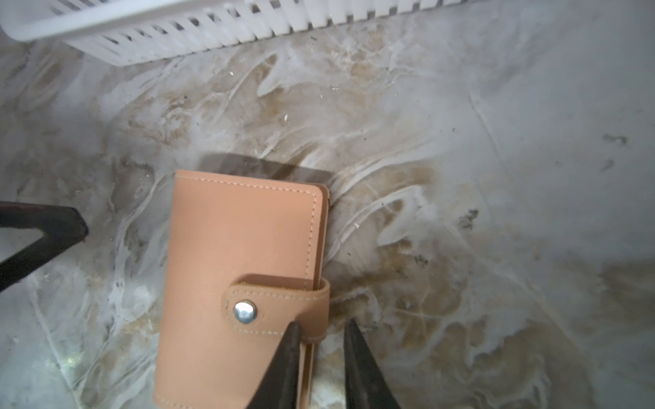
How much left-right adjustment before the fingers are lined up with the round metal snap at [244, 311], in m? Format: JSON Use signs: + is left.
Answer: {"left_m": 0.033}
